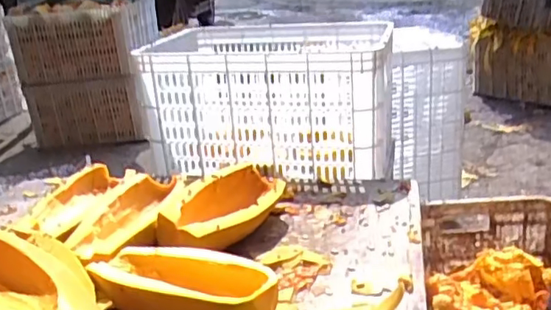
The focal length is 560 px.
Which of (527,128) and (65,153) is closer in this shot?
(527,128)

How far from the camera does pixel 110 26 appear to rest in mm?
2360

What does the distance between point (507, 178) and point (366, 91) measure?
1072mm

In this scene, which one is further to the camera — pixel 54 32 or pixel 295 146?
pixel 54 32

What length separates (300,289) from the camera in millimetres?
709

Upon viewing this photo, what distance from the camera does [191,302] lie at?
0.583 m

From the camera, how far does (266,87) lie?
1.139 metres

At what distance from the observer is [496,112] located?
2536 millimetres

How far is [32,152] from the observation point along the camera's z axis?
8.465 feet

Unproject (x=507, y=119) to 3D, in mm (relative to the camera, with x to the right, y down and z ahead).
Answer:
(1000, -154, 2439)

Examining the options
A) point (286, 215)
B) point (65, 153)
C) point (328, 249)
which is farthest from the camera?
point (65, 153)

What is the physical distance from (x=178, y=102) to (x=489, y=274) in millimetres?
685

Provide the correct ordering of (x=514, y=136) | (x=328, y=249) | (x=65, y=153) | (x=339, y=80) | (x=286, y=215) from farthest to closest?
(x=65, y=153), (x=514, y=136), (x=339, y=80), (x=286, y=215), (x=328, y=249)

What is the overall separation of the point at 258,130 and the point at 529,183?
3.758 feet

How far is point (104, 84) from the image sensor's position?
245.7 centimetres

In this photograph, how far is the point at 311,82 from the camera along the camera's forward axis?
1084 millimetres

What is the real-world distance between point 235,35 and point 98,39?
1.195 meters

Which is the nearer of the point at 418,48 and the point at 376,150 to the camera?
the point at 376,150

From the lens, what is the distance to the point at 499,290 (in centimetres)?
97.9

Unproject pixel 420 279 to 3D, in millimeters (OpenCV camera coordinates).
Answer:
(181, 154, 701)

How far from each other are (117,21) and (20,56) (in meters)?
0.448

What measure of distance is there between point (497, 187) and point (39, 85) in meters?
1.890

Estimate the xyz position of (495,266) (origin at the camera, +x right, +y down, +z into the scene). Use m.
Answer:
(0.393, 0.198, 1.010)
